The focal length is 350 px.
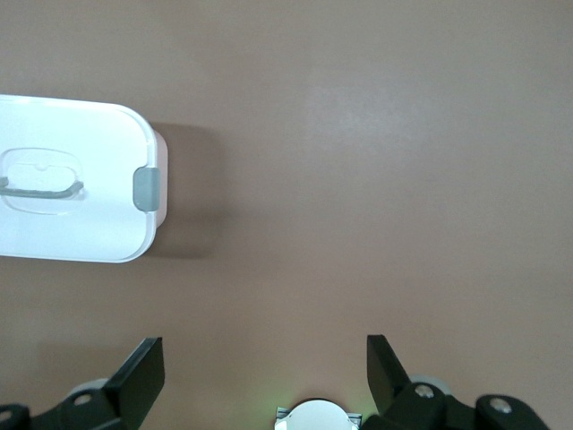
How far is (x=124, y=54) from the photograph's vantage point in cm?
62.5

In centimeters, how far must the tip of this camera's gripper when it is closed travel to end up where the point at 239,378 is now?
64.9

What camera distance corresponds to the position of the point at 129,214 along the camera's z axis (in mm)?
514

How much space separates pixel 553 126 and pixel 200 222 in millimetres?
698

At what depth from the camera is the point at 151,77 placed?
2.074ft

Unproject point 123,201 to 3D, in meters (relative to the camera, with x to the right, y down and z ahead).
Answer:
(-0.245, -0.023, 0.510)

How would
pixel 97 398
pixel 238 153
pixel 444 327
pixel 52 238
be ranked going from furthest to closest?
pixel 444 327 > pixel 238 153 > pixel 52 238 > pixel 97 398

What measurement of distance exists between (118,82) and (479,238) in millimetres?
753

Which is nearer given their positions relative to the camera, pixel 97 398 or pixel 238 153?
pixel 97 398

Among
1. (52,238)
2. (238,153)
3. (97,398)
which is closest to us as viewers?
(97,398)

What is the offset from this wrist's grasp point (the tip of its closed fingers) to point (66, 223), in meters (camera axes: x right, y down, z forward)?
(-0.323, -0.049, 0.352)

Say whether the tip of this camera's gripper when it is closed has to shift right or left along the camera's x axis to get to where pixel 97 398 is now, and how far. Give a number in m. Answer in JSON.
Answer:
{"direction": "left", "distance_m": 0.048}

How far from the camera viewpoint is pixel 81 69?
630 mm

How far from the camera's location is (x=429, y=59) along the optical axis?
62.7 cm

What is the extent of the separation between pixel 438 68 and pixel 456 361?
59.3 centimetres

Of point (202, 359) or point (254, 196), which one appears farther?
point (202, 359)

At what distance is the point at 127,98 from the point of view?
25.12 inches

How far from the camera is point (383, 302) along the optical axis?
70.8 centimetres

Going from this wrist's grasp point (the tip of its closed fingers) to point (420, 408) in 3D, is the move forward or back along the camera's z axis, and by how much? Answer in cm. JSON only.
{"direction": "back", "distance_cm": 6.7}

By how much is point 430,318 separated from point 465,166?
0.316m

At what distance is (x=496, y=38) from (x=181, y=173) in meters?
0.630

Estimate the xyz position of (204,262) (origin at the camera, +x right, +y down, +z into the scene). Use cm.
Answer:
(-16.9, 9.3, 69.4)

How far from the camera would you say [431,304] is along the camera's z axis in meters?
0.709

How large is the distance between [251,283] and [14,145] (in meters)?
0.448

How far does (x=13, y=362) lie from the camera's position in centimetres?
73.2

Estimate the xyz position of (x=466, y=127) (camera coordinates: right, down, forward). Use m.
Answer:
(0.334, -0.167, 0.648)
